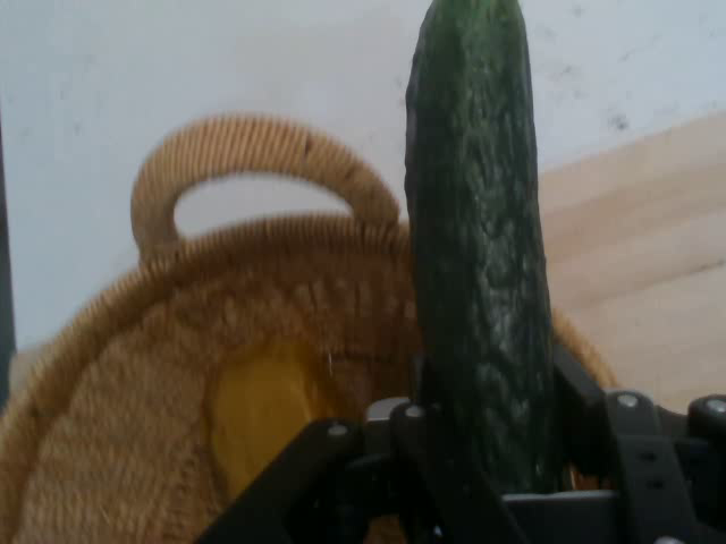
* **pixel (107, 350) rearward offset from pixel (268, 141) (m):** 0.058
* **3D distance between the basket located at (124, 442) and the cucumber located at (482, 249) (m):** 0.218
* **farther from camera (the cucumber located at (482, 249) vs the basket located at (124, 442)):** basket
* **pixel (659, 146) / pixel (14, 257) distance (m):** 0.355
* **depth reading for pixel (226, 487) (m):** 0.274
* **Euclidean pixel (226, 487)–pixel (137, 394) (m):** 0.065
